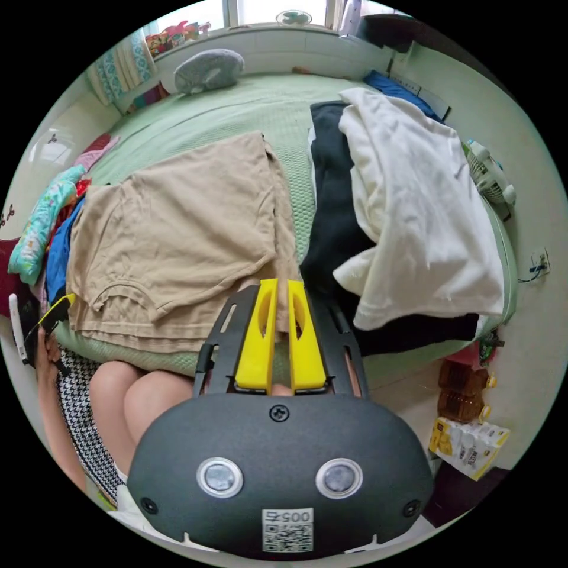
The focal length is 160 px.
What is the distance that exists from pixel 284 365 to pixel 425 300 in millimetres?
168

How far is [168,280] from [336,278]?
0.218 m

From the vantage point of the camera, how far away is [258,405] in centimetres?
4.6

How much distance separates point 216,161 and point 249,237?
196 millimetres

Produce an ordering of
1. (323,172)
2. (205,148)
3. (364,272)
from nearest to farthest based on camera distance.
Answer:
1. (364,272)
2. (323,172)
3. (205,148)

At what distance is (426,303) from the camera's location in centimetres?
11.6

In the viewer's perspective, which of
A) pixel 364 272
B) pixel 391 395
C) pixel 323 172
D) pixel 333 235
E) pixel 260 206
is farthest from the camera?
pixel 391 395

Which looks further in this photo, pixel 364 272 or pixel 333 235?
pixel 333 235

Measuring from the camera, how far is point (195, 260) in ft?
0.666

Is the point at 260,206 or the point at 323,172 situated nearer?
the point at 323,172

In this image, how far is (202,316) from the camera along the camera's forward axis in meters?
0.189

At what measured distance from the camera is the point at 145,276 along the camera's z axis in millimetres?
202

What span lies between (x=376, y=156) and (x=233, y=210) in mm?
184

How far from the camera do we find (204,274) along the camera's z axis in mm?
195

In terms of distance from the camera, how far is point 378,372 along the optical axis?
8.04 inches

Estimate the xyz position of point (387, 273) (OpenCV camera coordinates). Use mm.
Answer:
(67, -9, 95)

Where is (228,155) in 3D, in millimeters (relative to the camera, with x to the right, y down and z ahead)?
(-103, -241, 236)

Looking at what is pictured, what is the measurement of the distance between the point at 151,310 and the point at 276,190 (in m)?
0.247

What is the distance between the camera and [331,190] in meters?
0.149

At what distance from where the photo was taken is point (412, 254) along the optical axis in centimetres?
9.1

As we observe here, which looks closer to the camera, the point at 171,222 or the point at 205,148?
the point at 171,222

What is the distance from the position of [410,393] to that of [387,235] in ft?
3.054

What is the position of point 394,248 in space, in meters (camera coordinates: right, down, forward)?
(0.069, -0.024, 0.089)
